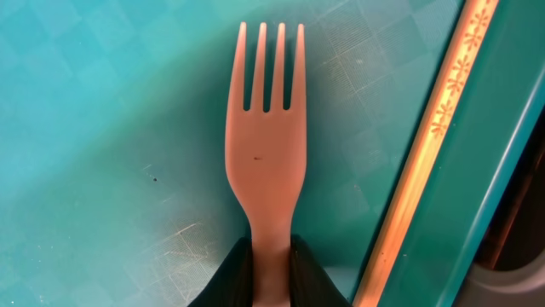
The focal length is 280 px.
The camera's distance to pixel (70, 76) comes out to 9.0cm.
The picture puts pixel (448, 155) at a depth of 8.6cm.
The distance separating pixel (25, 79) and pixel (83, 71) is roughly 2.0cm.
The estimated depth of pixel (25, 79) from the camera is 9.1cm.
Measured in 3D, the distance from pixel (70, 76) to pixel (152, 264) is 7.1cm.
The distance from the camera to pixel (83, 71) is 9.0cm.
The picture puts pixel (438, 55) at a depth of 8.4cm.
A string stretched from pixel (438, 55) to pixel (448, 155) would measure 3.1cm.
